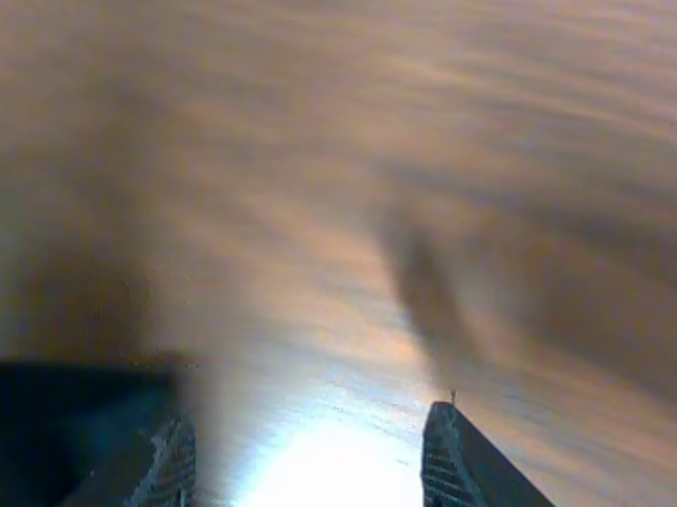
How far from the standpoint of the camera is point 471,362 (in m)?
0.15

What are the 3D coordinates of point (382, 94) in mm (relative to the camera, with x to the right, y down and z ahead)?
(12, -43, 161)

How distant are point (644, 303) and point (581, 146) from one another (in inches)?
1.56

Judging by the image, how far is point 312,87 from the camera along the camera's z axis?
167 millimetres

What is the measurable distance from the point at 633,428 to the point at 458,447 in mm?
80

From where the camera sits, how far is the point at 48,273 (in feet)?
0.59

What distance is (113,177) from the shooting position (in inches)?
7.06

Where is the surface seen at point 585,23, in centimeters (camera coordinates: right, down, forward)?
(6.2, -5.8, 15.1)

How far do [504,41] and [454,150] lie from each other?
0.03m

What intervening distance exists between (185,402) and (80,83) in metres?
0.11

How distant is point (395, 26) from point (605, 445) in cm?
11.7

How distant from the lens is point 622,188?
145 millimetres

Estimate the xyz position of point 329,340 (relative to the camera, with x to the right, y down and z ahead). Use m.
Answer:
(-0.003, 0.023, 0.158)

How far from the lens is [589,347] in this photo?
14.3cm

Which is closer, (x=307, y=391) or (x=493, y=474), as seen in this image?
(x=493, y=474)

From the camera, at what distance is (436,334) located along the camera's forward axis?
15.1 centimetres

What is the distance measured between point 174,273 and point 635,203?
12.2cm

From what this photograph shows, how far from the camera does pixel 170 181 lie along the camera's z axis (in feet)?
0.57

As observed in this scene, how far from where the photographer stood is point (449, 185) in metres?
0.15

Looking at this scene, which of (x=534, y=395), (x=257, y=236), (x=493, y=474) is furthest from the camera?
(x=257, y=236)

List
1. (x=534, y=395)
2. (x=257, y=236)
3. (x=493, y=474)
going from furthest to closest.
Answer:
(x=257, y=236) > (x=534, y=395) > (x=493, y=474)

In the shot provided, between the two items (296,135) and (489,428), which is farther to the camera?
(296,135)
